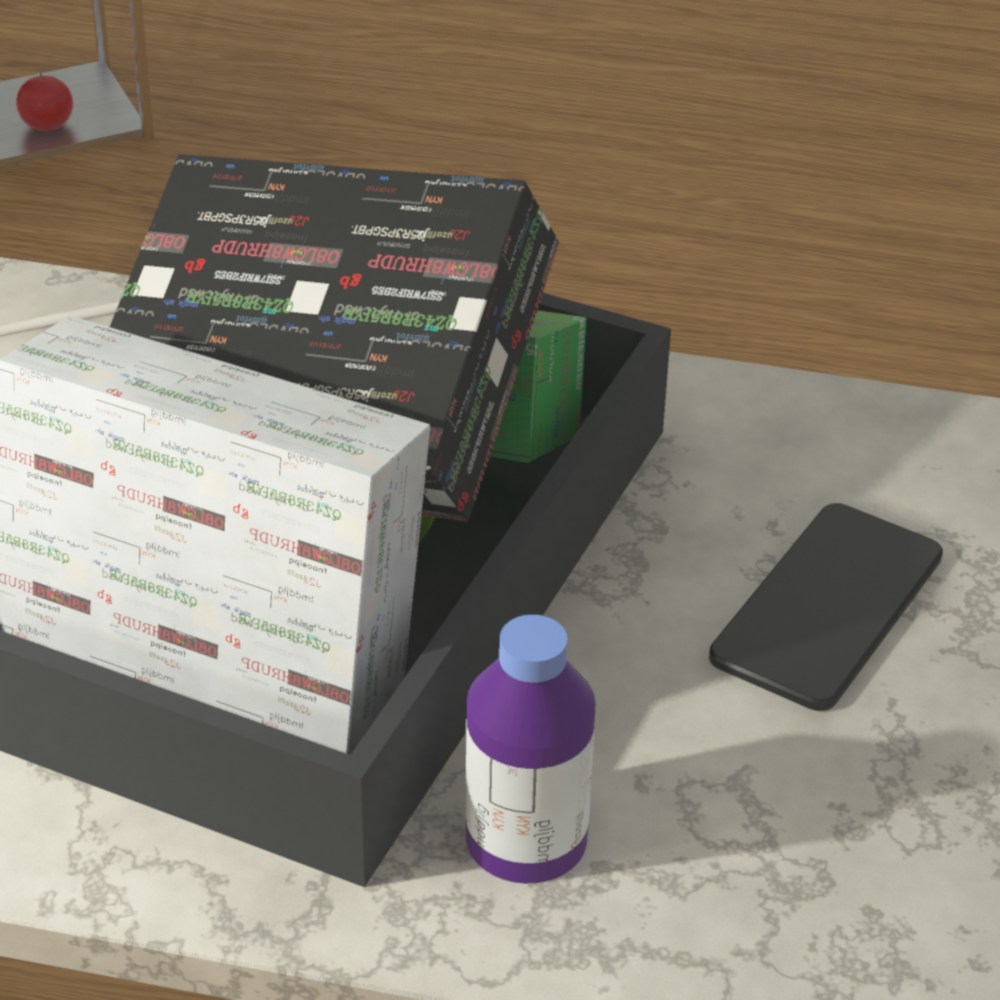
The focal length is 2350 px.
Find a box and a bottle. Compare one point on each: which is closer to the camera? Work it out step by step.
Box: pixel (354, 291), depth ≈ 119.6 cm
Bottle: pixel (529, 756), depth ≈ 105.4 cm
Compare the depths: 105.4 < 119.6
Answer: bottle
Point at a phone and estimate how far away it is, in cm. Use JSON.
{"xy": [826, 606], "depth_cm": 124.8}
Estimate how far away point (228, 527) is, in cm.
110.2
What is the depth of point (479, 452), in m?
1.182
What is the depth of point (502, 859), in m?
1.103
